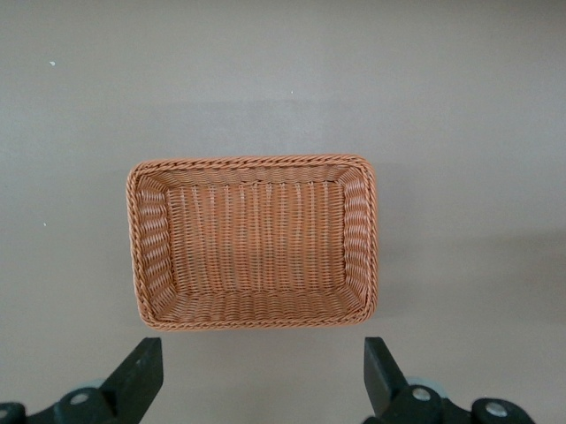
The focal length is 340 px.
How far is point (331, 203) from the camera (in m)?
0.532
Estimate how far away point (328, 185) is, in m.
0.528
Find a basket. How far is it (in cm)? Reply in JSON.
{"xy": [248, 242], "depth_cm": 53.4}
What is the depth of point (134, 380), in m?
0.123
